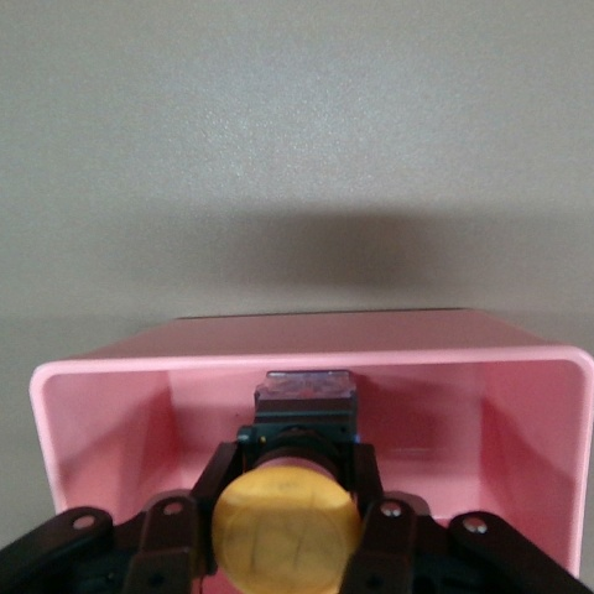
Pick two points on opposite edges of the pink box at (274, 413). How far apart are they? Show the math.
Real size ≈ 14.4 cm
Endpoints: (32, 386), (587, 449)
Size in pixels = sqrt((587 - 32)^2 + (449 - 386)^2) = 559 px
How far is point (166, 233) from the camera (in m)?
0.18
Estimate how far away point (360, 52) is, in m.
0.17
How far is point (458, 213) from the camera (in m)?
0.18
